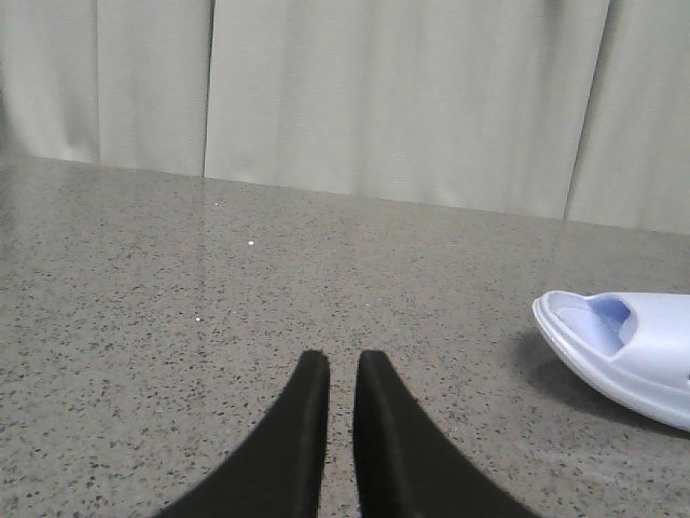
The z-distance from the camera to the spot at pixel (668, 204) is 0.66 m.
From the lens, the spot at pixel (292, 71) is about 0.59 m away.
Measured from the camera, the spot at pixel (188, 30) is 0.58 m away.
